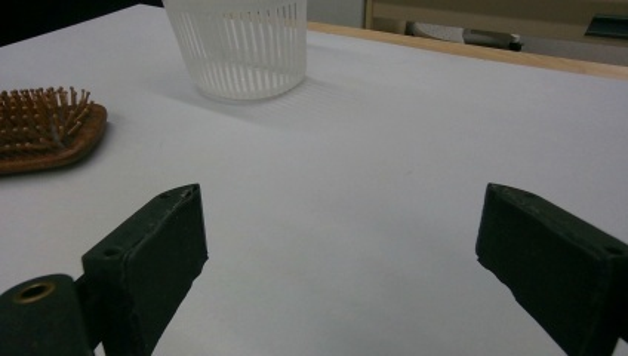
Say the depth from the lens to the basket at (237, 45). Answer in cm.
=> 27.4cm
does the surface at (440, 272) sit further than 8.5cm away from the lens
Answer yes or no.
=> yes
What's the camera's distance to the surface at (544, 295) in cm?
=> 7.5cm
